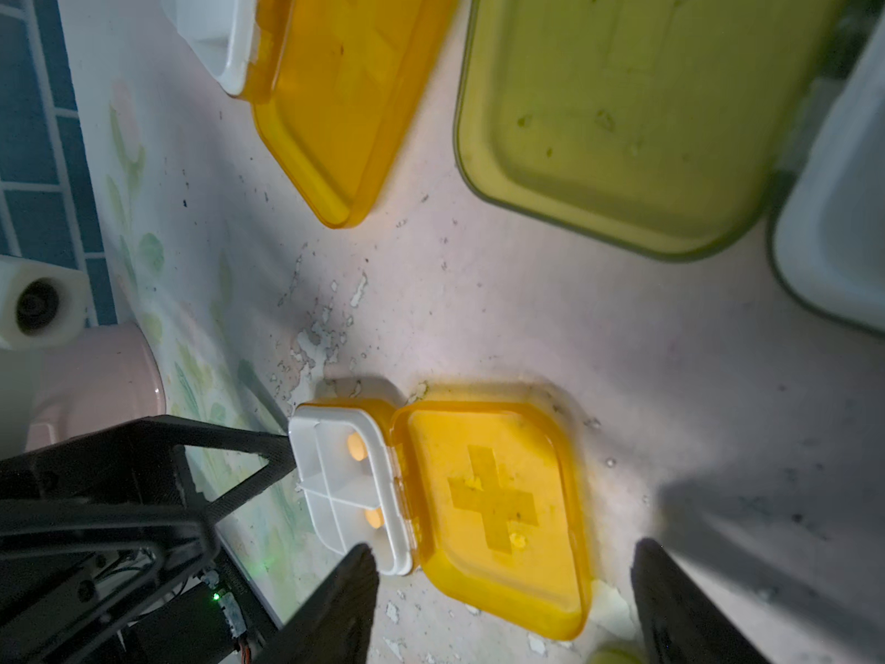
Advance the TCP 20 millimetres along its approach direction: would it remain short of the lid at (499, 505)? yes
